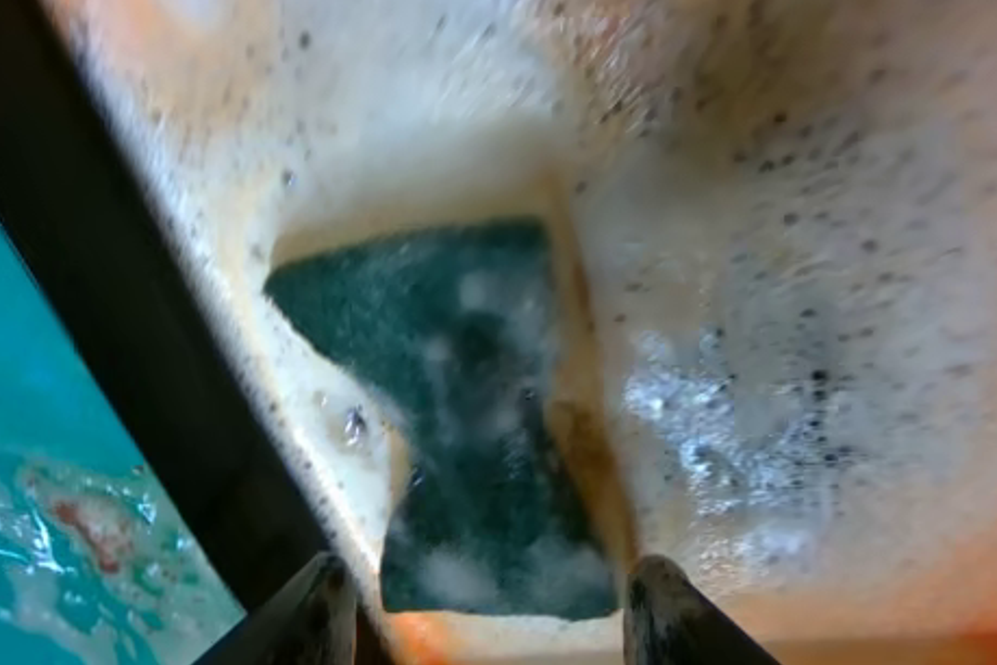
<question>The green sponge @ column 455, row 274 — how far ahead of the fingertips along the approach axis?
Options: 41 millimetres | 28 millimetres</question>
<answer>41 millimetres</answer>
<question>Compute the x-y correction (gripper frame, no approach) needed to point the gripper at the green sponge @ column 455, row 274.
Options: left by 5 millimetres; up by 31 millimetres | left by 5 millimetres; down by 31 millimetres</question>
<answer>left by 5 millimetres; up by 31 millimetres</answer>
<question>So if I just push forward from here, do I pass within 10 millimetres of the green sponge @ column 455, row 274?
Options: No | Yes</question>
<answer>No</answer>
